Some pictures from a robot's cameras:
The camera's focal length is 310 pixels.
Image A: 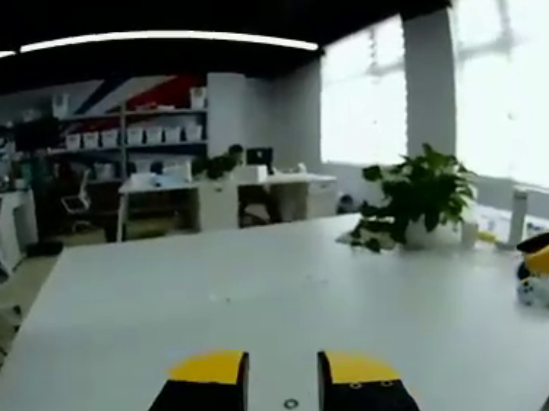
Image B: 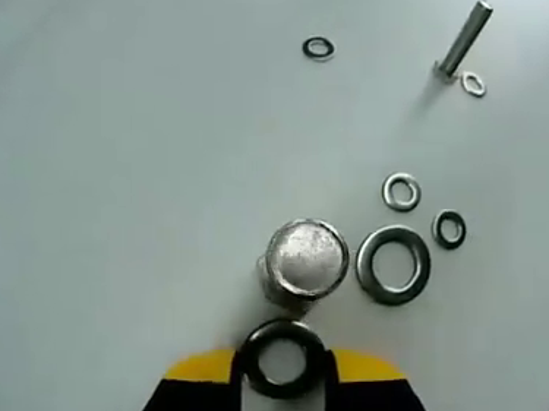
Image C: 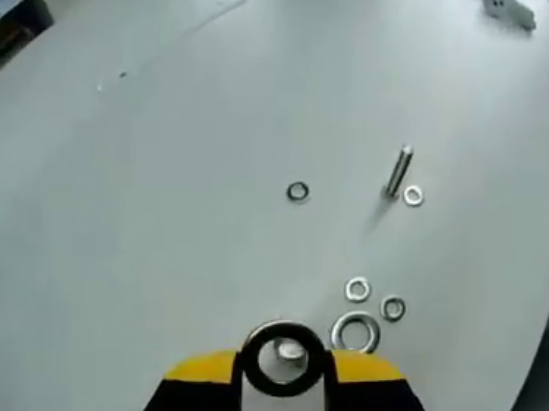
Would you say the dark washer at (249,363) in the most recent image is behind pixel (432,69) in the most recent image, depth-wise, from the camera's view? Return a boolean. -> False
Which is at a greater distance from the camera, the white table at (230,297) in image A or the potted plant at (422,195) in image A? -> The potted plant
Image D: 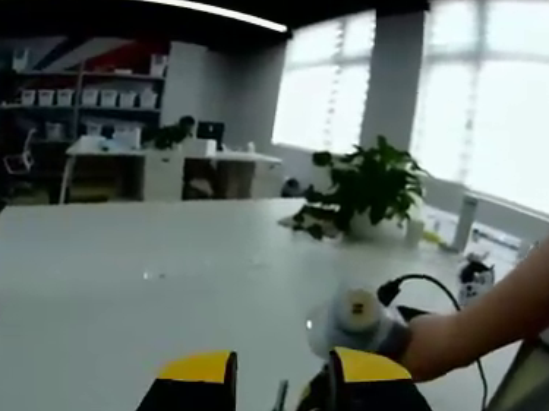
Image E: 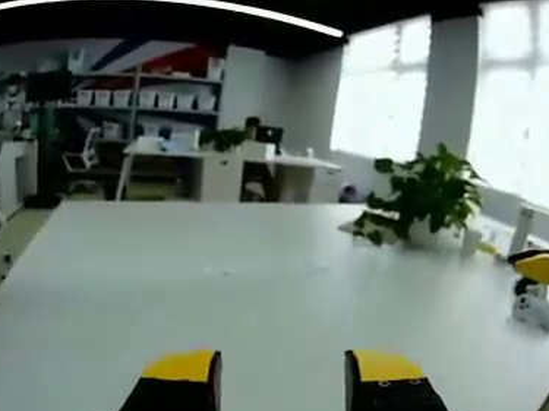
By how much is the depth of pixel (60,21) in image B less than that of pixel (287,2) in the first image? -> 3.17 meters
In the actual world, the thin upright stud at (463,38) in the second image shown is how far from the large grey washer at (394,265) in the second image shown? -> 0.13 meters
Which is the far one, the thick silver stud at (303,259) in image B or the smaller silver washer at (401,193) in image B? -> The smaller silver washer
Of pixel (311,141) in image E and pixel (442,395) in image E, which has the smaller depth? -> Pixel (442,395) in image E
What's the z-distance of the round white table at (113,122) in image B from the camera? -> 0.16 meters
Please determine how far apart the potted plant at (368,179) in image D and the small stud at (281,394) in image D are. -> 0.81 meters
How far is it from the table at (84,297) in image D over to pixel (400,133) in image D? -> 2.70 meters
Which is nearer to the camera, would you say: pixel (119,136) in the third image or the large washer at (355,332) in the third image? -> The large washer at (355,332) in the third image
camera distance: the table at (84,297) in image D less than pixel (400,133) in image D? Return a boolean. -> True
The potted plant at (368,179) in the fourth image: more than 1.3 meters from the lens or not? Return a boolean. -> False
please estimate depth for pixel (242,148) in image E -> 3.23 meters
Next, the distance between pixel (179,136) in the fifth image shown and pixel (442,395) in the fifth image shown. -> 3.39 meters
